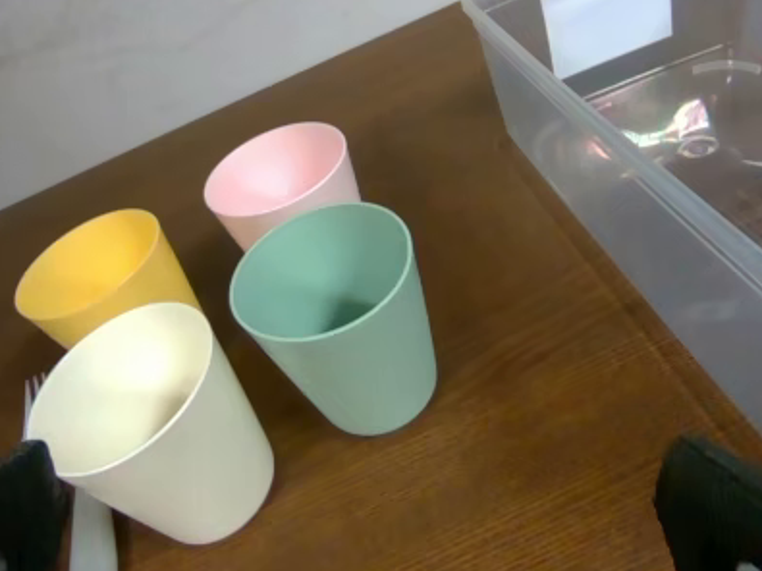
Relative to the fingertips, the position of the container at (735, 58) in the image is higher.
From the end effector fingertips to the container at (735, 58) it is 418 mm.
